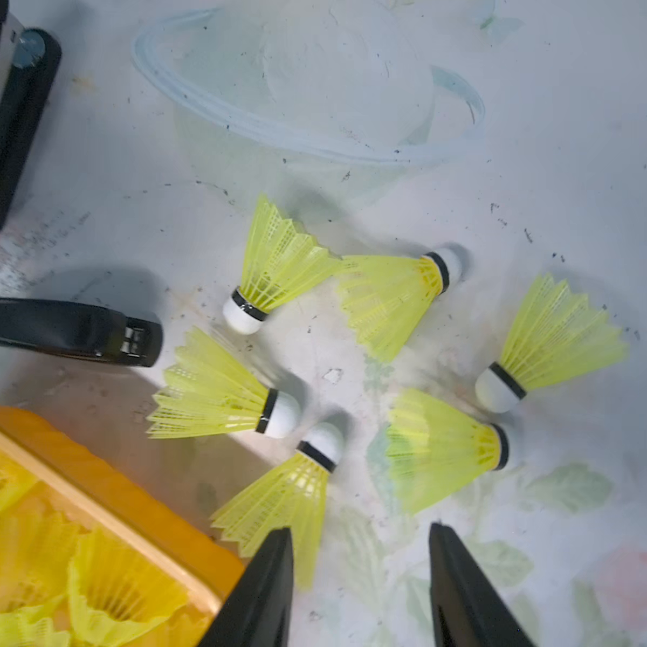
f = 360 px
> hmm, the shorter black stapler seen at x=63, y=329... left of my hand or right?
left
> Left or right of the claw is the white-tipped neon yellow plastic shuttlecock seen at x=214, y=398?
left
> Estimate the distance between the camera and the white-tipped neon yellow plastic shuttlecock seen at x=214, y=398. [m]
about 0.221 metres
> Depth to the shorter black stapler seen at x=63, y=329, please. [m]
about 0.212 metres
